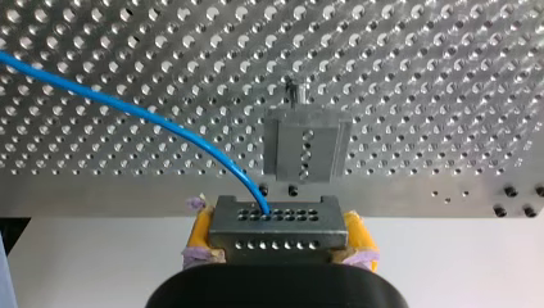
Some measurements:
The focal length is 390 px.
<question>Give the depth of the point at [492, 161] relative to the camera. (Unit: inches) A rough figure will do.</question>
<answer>14 inches</answer>
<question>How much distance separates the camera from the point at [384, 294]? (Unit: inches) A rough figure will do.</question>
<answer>3 inches</answer>
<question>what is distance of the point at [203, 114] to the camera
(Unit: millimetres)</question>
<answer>325 millimetres</answer>
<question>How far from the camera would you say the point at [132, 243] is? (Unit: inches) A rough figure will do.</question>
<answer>29 inches</answer>
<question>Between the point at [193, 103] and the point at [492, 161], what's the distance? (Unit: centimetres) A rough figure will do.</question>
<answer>27 centimetres</answer>
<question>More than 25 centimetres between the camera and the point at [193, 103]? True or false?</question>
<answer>true</answer>
